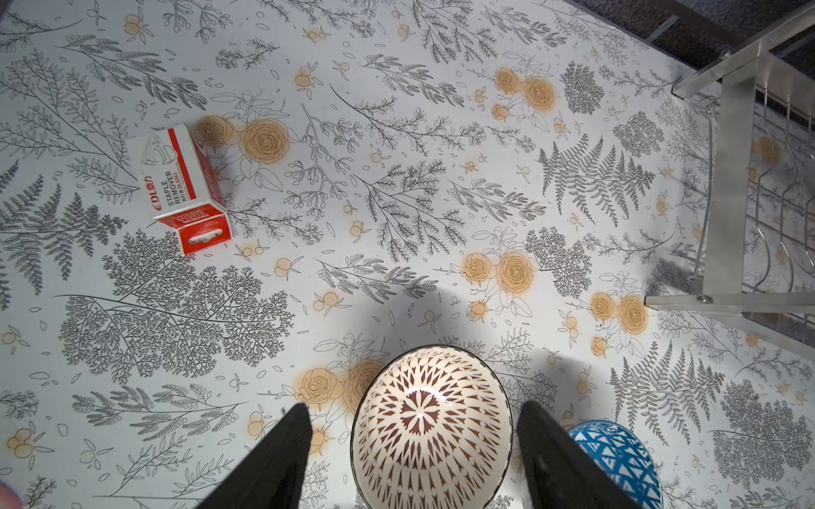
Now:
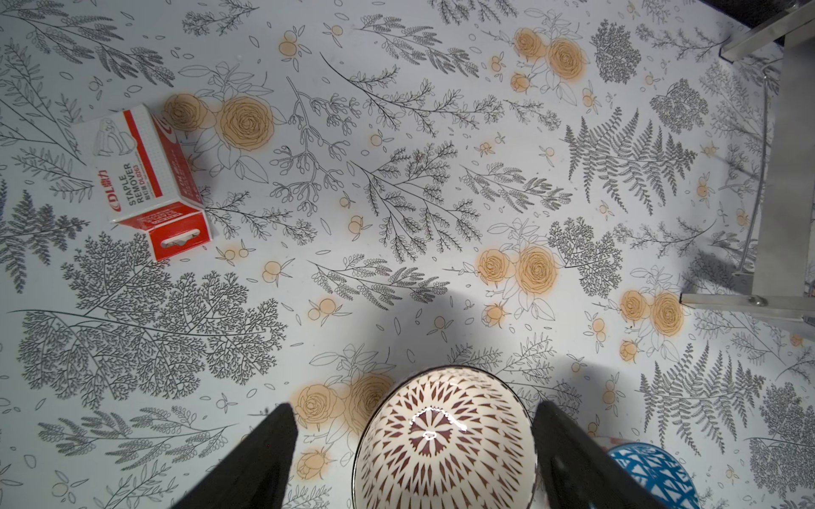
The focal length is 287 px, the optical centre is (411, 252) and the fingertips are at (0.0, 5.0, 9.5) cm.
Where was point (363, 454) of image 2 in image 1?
[359, 431]
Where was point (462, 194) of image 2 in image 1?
[449, 205]
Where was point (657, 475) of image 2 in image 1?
[622, 455]
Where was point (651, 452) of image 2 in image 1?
[615, 430]
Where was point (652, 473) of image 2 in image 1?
[618, 453]
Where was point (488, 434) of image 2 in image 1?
[471, 414]
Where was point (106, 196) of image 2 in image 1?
[150, 197]
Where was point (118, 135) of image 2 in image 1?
[162, 148]
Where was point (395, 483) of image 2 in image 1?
[388, 456]
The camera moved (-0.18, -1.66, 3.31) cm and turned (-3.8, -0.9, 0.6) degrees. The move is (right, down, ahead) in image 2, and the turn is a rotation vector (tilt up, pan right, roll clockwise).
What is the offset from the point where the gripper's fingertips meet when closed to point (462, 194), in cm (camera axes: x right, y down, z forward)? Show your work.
Same point in image 1: (449, 205)
Lens distortion: small
Corrected for the turn = (449, 205) rotated by (3.8, 0.9, -0.6) degrees = (454, 185)
Disparity in y = 185 - 194 = -9 px, too small to triangulate
Depth by eye: about 24.6 cm
Right of the camera: about 4.3 cm
Down from the camera: about -4.7 cm
From the fingertips = (right, down, depth) - fingertips = (4.3, -4.7, 24.6) - (0.0, 5.0, 9.5) = (4.3, -9.7, 15.1) cm
Between the fingers? no
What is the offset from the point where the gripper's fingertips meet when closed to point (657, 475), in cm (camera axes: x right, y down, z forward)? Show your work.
Same point in image 1: (622, 455)
Lens distortion: small
Corrected for the turn = (622, 455) rotated by (3.8, 0.9, -0.6) degrees = (622, 428)
Disparity in y = 428 - 475 = -47 px
Pixels from centre = 428 - 252 = 176 px
Depth = (focal length * move down - pixels from centre * move ahead) / disparity = (287 * (-1.66) - 176 * 3.31) / (-47) = (-476.42 - 582.56) / (-47) = -1058.98 / (-47) = 22.5 cm
Right of the camera: about 19.4 cm
Down from the camera: about 16.4 cm
From the fingertips = (right, down, depth) - fingertips = (19.4, 16.4, 22.5) - (0.0, 5.0, 9.5) = (19.4, 11.4, 13.0) cm
Between the fingers? no
